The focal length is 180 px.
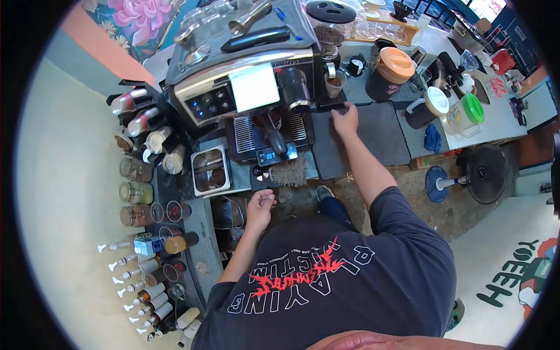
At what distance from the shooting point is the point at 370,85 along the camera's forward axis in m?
0.709

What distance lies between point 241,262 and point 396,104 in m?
0.928

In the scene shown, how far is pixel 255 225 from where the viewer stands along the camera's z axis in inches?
20.07

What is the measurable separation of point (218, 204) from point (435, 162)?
2167 mm

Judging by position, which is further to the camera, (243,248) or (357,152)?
(357,152)

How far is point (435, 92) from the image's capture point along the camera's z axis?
48.5 cm

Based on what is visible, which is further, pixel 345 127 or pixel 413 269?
pixel 345 127

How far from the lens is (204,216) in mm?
734

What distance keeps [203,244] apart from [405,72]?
43.83 inches

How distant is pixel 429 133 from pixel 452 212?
1552 millimetres

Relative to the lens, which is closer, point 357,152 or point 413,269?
point 413,269

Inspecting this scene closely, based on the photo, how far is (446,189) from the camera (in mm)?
1448

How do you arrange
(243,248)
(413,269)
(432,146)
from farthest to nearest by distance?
(432,146) → (243,248) → (413,269)

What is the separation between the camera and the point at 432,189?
4.804 feet

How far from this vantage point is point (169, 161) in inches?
24.40

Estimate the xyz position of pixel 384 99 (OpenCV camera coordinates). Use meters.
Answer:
(0.438, -0.352, 0.716)

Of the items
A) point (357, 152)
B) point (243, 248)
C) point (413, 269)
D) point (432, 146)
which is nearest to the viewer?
point (413, 269)

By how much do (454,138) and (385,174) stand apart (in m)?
0.752

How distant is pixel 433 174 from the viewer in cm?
148.5

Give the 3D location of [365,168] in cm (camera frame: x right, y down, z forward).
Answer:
(21.6, -1.5, 49.9)

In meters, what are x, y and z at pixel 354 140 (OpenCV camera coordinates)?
(0.202, -0.107, 0.548)

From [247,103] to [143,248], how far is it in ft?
2.403

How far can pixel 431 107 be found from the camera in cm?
51.6
